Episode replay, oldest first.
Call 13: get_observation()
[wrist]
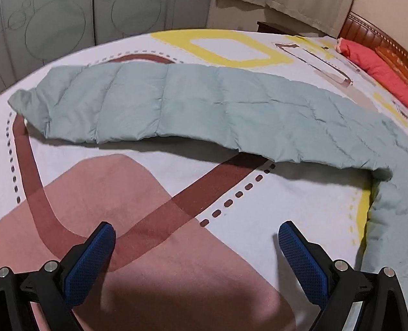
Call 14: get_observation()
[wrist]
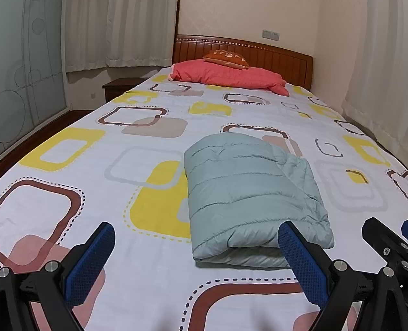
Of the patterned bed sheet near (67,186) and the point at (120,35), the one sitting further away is the point at (120,35).
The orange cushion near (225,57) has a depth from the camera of 140 cm.
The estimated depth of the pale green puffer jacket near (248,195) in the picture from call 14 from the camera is 29 cm.
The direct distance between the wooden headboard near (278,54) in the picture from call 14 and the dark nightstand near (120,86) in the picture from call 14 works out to 151 cm.
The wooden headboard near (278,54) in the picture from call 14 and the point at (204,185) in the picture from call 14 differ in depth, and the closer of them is the point at (204,185) in the picture from call 14.
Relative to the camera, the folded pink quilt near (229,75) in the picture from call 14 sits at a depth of 135 cm.
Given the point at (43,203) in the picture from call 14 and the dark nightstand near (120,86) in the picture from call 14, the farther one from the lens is the dark nightstand near (120,86) in the picture from call 14.
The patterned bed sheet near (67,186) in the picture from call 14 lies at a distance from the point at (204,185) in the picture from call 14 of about 29 cm.
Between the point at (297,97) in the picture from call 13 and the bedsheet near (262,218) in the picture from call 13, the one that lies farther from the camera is the point at (297,97) in the picture from call 13.
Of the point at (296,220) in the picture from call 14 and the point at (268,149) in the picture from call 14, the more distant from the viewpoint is the point at (268,149) in the picture from call 14.
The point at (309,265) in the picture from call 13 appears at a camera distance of 7 cm.
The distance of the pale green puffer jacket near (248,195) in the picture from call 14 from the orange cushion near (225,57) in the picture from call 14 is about 143 cm.
